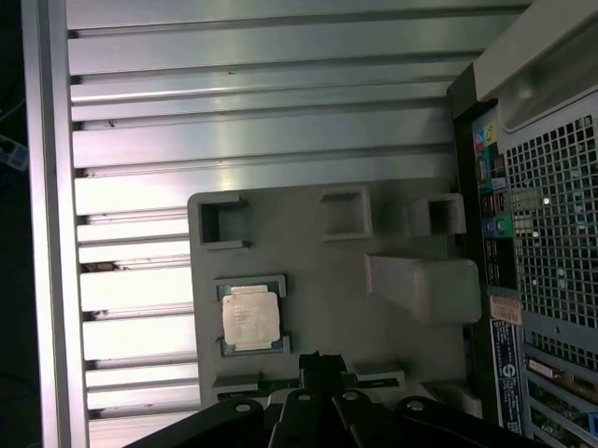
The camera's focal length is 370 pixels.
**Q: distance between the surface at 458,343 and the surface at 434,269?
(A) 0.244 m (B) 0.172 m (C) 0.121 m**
B

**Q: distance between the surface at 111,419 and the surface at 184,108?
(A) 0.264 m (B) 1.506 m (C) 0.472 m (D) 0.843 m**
A

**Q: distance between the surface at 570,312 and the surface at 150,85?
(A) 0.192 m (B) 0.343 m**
B

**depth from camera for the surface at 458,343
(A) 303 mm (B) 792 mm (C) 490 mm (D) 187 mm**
A

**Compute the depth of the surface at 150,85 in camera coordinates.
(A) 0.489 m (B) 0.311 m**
B

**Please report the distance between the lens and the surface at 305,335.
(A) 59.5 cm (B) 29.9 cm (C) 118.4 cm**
B

